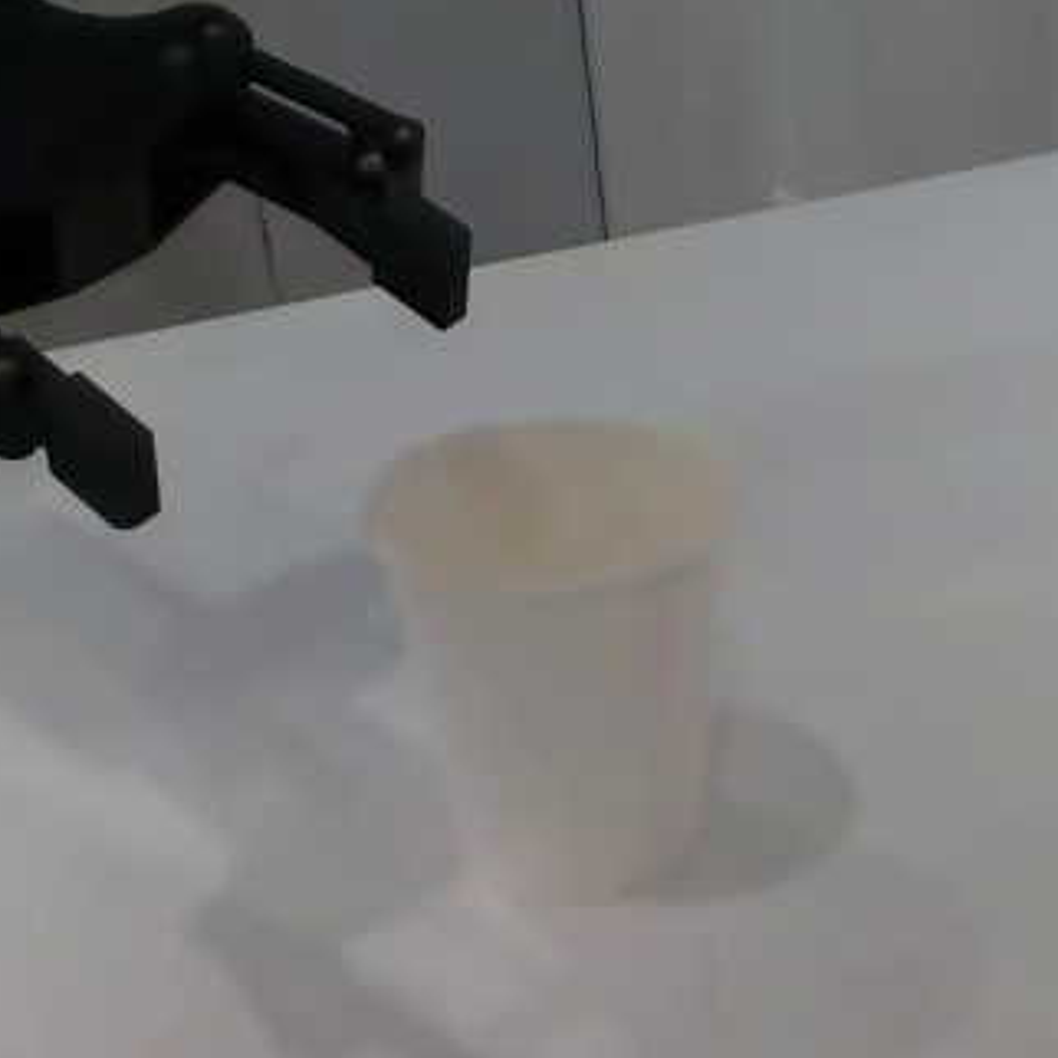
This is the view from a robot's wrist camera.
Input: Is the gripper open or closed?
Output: The gripper is open.
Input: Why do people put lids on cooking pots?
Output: A lid keeps heat and steam in, so food cooks faster.
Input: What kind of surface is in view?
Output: It is a plain, smooth white surface, like a tabletop.
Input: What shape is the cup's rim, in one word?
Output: Round
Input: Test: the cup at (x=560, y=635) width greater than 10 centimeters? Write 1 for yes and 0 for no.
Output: 0
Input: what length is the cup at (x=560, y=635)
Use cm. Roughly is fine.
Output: 10 centimeters
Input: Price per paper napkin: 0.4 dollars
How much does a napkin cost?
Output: A paper napkin costs 0.4 dollars.
